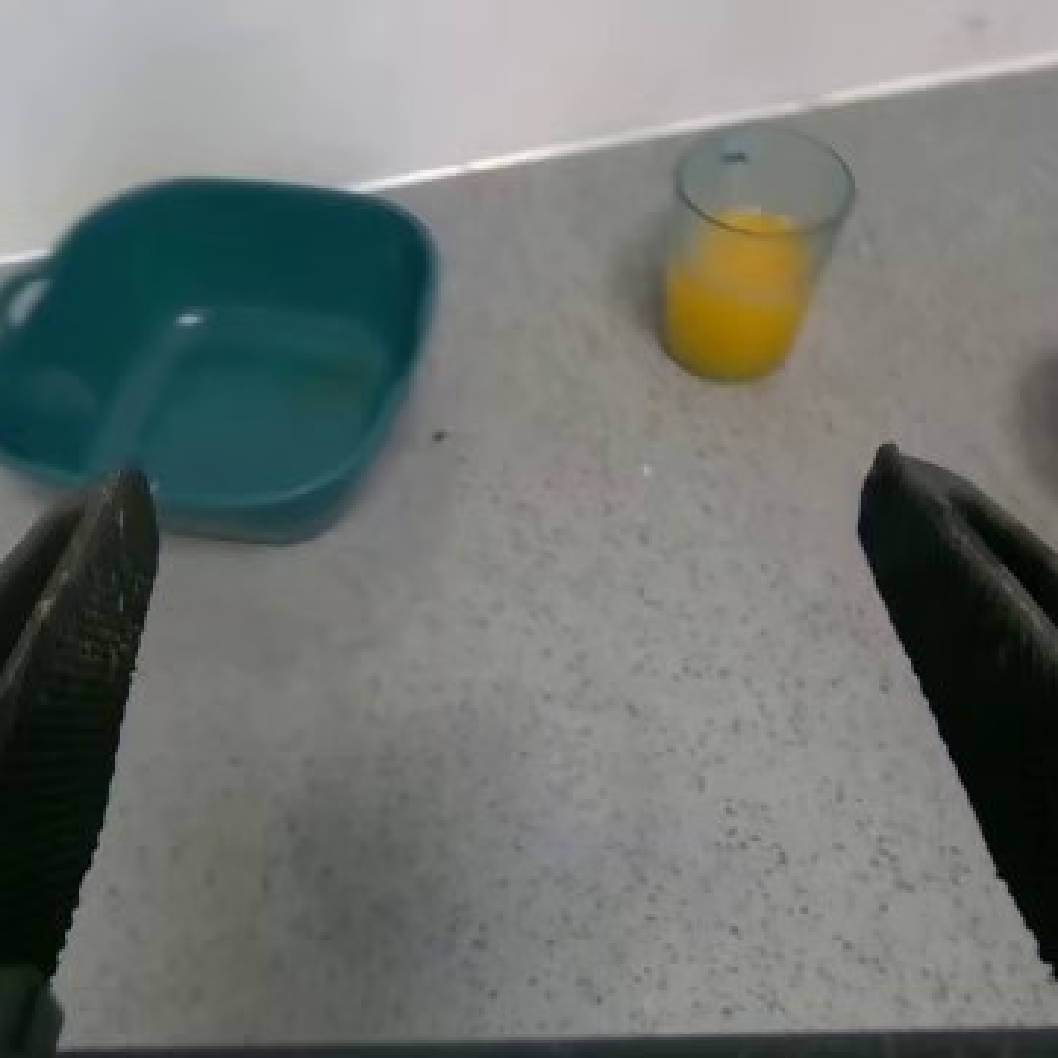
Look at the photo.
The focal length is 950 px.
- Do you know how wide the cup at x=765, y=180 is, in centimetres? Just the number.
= 7.2
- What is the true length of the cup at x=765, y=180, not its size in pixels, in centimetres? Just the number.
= 12.8
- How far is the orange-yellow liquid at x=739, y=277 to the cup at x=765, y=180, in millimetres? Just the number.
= 68
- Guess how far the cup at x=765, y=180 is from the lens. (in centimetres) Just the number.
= 48.9
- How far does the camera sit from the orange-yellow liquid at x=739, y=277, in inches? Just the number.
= 18.1
